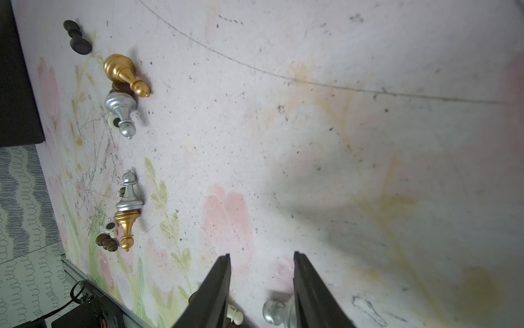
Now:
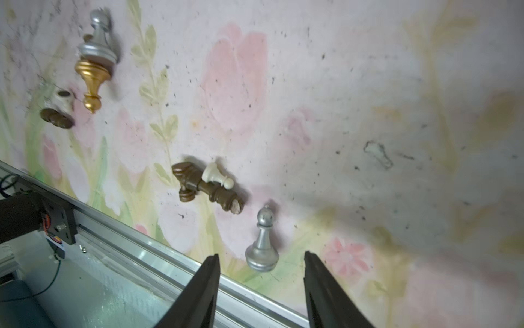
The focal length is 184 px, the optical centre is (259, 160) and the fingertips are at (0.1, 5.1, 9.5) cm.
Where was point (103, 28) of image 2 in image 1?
[131, 184]
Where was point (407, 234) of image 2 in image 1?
out of view
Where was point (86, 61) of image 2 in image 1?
[121, 212]
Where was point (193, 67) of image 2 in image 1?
[195, 213]
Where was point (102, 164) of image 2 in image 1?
[140, 280]
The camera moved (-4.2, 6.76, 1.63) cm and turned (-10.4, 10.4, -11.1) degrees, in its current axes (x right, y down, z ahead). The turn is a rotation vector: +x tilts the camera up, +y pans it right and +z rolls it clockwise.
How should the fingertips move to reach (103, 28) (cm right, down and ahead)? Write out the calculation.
Same point in image 1: (131, 184)
Lens distortion: small, but non-square pixels can throw off triangulation
Depth ≈ 16.3 cm
Right of the camera ≈ -13.9 cm
Down from the camera ≈ -10.9 cm
Offset = (right, down, depth) − fingertips = (-13.9, -10.9, 16.3) − (0.1, 5.1, 9.5) = (-14.0, -16.0, 6.8) cm
Would closing now pinch that exact spot? no
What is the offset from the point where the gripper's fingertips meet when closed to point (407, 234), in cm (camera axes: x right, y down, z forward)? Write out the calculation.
Same point in image 1: out of view, so can't triangulate
Depth ≈ 10.7 cm
Right of the camera ≈ 8.7 cm
Down from the camera ≈ 4.1 cm
Offset = (right, down, depth) − fingertips = (8.7, 4.1, 10.7) − (0.1, 5.1, 9.5) = (8.6, -1.0, 1.2) cm
Would closing now pinch that exact spot? no
